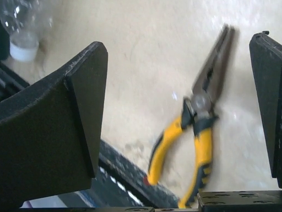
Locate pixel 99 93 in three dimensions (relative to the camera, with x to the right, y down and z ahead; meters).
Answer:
(-0.021, -0.007, 0.131)

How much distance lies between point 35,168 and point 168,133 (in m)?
0.153

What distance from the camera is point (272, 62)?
3.75 inches

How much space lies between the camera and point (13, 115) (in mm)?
75

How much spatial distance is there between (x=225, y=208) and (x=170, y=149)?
15.8cm

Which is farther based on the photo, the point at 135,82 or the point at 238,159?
the point at 135,82

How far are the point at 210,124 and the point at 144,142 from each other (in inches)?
3.10

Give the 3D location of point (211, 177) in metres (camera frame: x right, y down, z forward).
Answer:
(0.058, 0.059, 0.190)

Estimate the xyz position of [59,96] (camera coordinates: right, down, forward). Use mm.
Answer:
(-31, -4, 96)

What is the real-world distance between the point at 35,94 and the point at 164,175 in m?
0.160

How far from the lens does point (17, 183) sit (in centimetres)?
7.7

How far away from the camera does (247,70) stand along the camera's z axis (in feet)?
0.634

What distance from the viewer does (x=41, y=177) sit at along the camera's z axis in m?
0.086

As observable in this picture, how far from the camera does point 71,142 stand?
0.104m

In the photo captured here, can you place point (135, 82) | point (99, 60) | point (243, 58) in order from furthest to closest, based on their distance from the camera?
1. point (135, 82)
2. point (243, 58)
3. point (99, 60)

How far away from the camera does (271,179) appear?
0.525 ft

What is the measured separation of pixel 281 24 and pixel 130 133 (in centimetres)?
18.1

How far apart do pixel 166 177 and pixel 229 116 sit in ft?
0.265

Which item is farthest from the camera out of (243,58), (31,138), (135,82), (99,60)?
(135,82)

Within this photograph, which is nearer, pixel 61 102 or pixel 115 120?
pixel 61 102

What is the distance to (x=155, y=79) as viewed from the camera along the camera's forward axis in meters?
0.264

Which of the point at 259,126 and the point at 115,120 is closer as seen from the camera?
the point at 259,126

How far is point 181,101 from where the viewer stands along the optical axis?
0.764 feet
